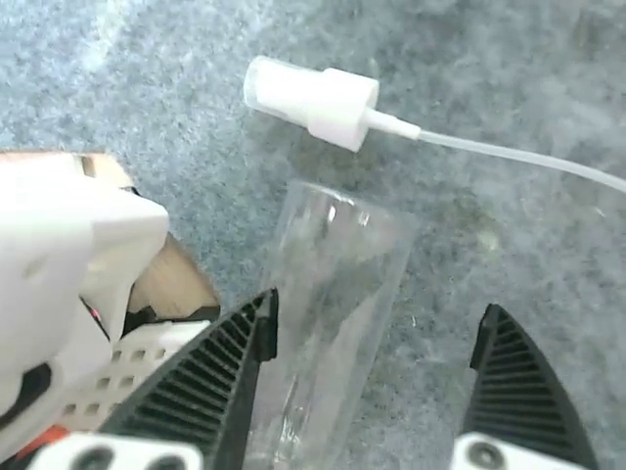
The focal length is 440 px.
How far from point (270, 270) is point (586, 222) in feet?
0.414

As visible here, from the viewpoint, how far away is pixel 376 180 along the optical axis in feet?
0.584

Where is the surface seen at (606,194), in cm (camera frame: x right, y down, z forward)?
(10.8, -1.6, 16.8)

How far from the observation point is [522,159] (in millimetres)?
170

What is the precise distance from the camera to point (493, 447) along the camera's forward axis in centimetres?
7.5

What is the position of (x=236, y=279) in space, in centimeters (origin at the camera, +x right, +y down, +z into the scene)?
(-3.7, 1.9, 19.1)

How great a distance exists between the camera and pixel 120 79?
18.8 cm

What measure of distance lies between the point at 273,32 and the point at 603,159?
137 millimetres

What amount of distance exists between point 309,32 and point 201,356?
13.4 centimetres

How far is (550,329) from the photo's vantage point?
175mm

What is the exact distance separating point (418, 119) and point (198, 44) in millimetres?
96

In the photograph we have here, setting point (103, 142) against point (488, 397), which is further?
point (103, 142)

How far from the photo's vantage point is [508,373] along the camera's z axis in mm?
98

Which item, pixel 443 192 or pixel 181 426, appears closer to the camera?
pixel 181 426

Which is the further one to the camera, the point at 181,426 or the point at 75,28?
the point at 75,28

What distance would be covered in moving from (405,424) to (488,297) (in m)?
0.064

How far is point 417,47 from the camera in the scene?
0.561 feet

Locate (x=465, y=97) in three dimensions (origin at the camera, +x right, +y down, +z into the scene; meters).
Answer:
(0.055, -0.053, 0.170)

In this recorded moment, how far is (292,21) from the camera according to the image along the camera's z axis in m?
0.177

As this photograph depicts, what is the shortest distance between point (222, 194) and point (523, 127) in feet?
0.404

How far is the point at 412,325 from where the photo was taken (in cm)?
18.2
